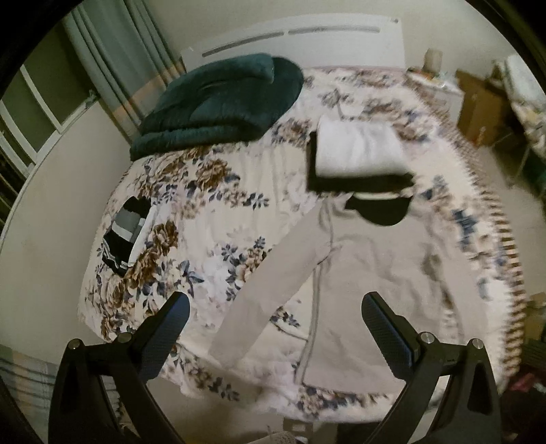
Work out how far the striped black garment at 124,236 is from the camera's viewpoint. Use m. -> about 0.596 m
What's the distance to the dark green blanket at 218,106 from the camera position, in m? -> about 0.752 m
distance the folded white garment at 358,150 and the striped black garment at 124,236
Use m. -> about 0.807 m
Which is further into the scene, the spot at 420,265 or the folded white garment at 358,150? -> the folded white garment at 358,150
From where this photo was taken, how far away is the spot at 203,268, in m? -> about 0.537 m
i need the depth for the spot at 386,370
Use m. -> about 0.329 m
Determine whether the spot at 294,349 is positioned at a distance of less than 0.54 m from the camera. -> yes
